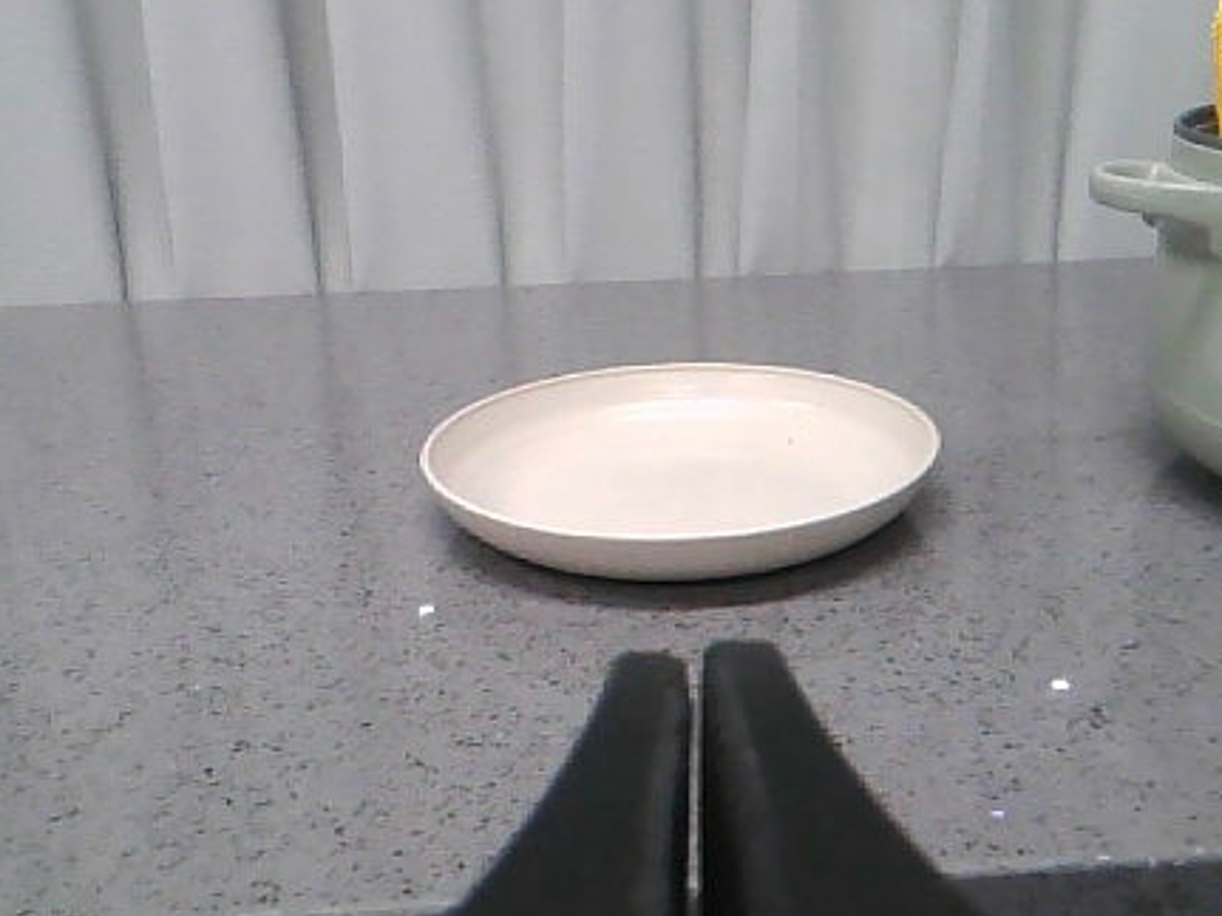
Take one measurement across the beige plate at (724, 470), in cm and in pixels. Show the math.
Physical size ~ 18.9 cm
Opposite edges: (423, 470), (925, 470)
Apparent size = 925 - 423 = 502 px
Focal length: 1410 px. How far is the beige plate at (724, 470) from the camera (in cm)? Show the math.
Depth = focal length * physical size / apparent size = 1410 * 18.9 / 502 = 53.1 cm
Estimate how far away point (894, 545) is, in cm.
50.5
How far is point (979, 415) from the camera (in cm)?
64.2
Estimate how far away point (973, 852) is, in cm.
33.8
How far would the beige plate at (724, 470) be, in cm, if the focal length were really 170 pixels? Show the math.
Depth = focal length * physical size / apparent size = 170 * 18.9 / 502 = 6.4 cm
